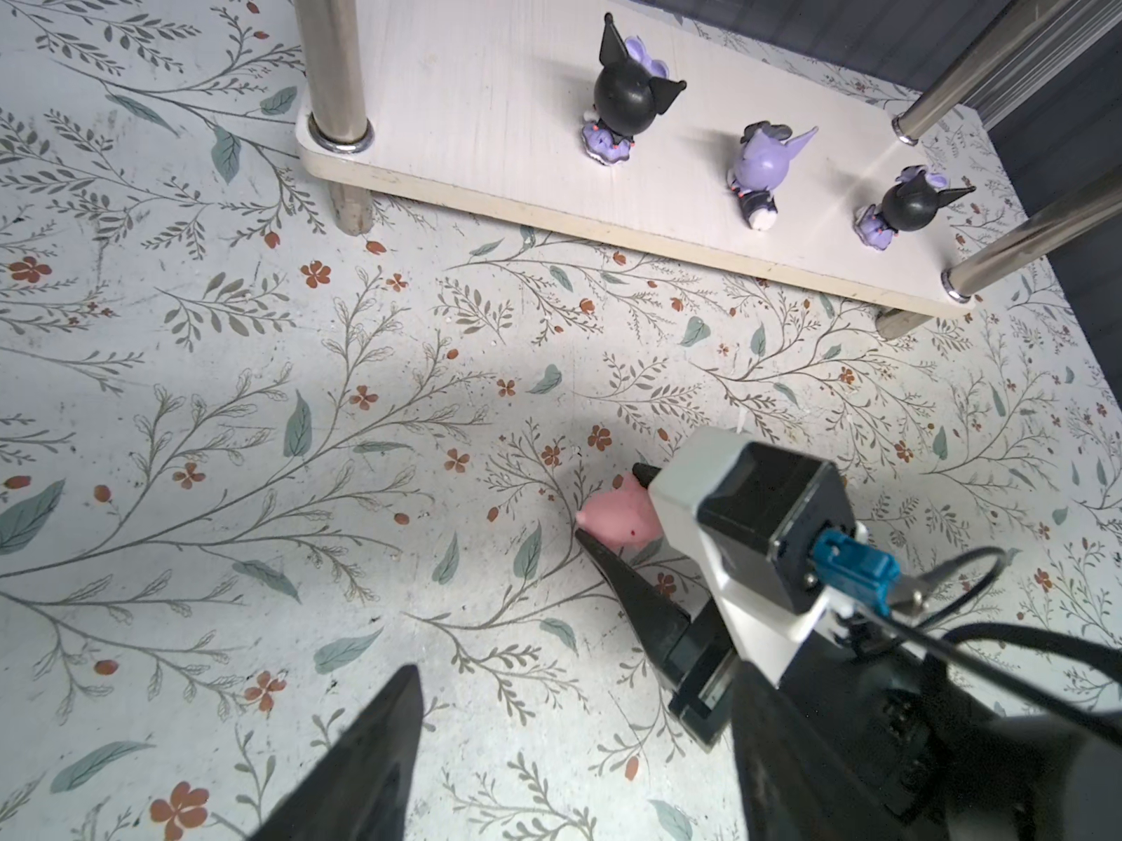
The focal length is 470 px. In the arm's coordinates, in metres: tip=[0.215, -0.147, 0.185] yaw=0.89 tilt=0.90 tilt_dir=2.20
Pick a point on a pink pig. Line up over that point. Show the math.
Pink pig: at (619, 518)
Where the gripper would land: (467, 654)
Gap right in the picture ≈ 0.064 m
Gap up in the picture ≈ 0.059 m
Picture right, in the arm's axes = (cos(yaw), sin(yaw)) = (cos(0.89), sin(0.89)) = (0.629, 0.777)
Picture up, in the arm's axes = (-sin(yaw), cos(yaw)) = (-0.777, 0.629)
Move = gap right × picture right + gap up × picture up = 0.064 × (0.629, 0.777) + 0.059 × (-0.777, 0.629) = (-0.006, 0.087) m
New position = tip + move = (0.215, -0.147) + (-0.006, 0.087) = (0.209, -0.060) m
Length of the move = √((-0.006)² + 0.087²) = 0.087 m
Already lined up (within 0.02 m)? 0.087 ≥ 0.02, so no
